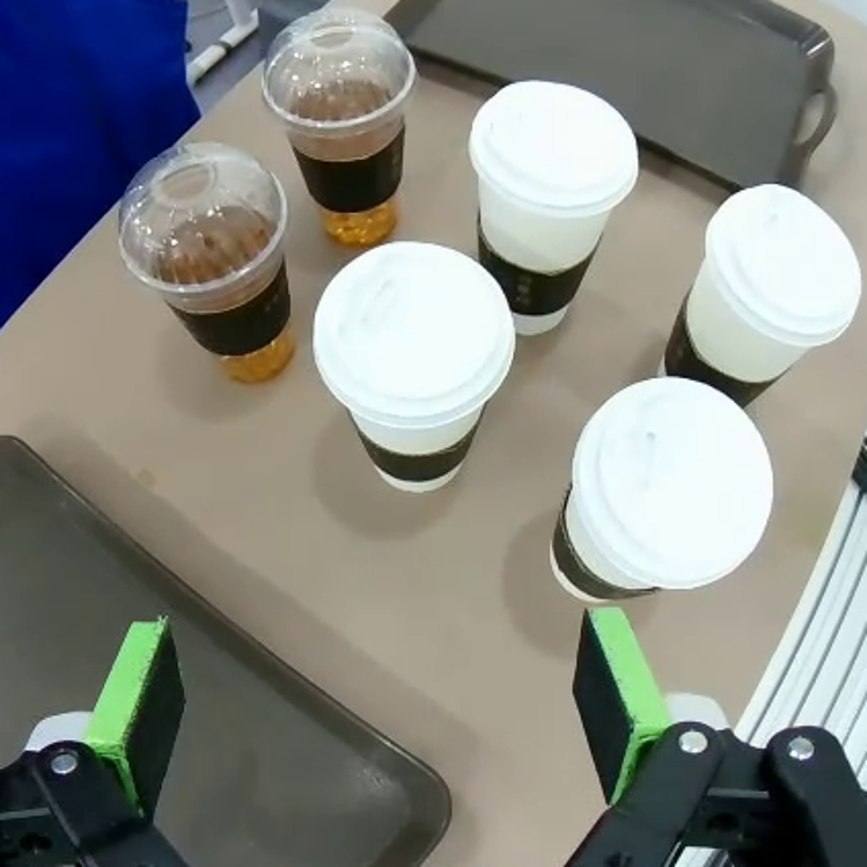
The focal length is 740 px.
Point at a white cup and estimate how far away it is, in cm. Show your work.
Position in the image: (414, 340)
Edges: (342, 406), (506, 305)
Size in pixels = √((506 − 342)² + (406 − 305)²) = 193 px
True size ≈ 8.5 cm
Distance = focal length × true size ÷ size in pixels = 740 × 8.5 ÷ 193 = 32.6 cm
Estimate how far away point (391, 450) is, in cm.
38.0
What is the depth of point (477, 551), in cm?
44.4
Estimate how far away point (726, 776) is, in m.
0.088
